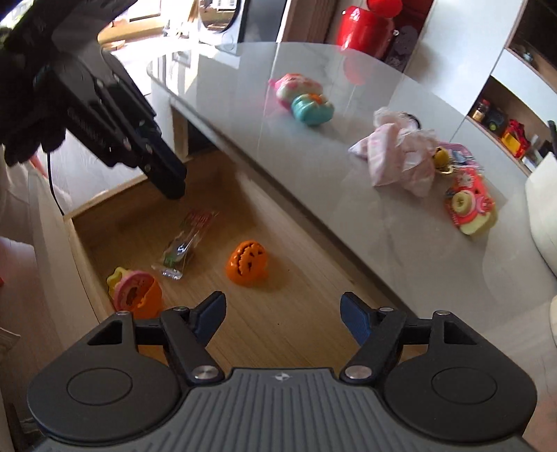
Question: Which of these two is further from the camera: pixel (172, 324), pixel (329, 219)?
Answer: pixel (329, 219)

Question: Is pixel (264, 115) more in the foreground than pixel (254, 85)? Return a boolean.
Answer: true

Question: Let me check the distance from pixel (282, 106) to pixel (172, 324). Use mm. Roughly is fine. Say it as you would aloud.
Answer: two hundred forty-six millimetres

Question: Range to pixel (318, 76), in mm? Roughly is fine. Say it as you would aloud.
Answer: three hundred sixty millimetres

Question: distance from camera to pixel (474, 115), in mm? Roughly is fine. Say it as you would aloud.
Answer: one thousand ninety-four millimetres

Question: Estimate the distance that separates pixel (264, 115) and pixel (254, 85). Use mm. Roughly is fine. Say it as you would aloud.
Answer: eighty-one millimetres

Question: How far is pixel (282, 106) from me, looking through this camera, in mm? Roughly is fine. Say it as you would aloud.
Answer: two hundred fifty-six millimetres

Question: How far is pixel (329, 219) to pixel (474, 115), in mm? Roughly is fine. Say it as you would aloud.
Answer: one thousand five hundred eighty-five millimetres

